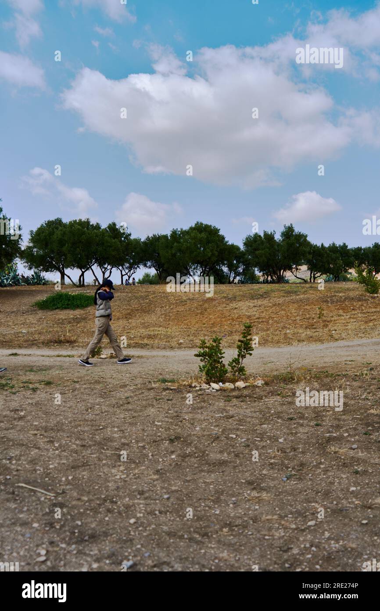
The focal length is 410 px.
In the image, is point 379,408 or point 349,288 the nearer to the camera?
point 379,408

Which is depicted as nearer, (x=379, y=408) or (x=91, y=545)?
(x=91, y=545)

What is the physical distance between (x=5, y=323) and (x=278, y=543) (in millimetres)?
23821

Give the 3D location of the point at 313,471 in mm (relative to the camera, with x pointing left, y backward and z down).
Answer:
(-1242, -4102, 1666)

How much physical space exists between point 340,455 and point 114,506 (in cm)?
245

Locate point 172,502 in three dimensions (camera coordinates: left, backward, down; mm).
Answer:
(155, -3547, 1712)

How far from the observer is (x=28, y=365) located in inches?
420

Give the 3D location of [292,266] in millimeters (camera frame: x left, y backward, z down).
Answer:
(-14122, -55969, -5390)

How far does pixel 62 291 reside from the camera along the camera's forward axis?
106ft

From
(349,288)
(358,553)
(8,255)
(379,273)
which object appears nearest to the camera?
(358,553)

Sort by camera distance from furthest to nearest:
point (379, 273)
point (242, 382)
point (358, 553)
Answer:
point (379, 273)
point (242, 382)
point (358, 553)

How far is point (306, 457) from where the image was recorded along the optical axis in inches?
174

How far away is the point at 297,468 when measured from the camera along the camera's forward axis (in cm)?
420

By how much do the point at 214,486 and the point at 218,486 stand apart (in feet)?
0.15

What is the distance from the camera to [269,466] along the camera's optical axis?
4.27 m

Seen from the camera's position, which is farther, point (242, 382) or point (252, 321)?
point (252, 321)

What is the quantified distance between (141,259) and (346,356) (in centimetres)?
5309

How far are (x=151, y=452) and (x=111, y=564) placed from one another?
1.85 metres

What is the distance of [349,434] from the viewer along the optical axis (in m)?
4.93

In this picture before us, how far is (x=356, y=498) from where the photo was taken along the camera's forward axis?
11.6ft

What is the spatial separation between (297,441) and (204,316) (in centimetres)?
1874

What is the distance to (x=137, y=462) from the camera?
4.33 m

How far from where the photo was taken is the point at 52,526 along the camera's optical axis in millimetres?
3117
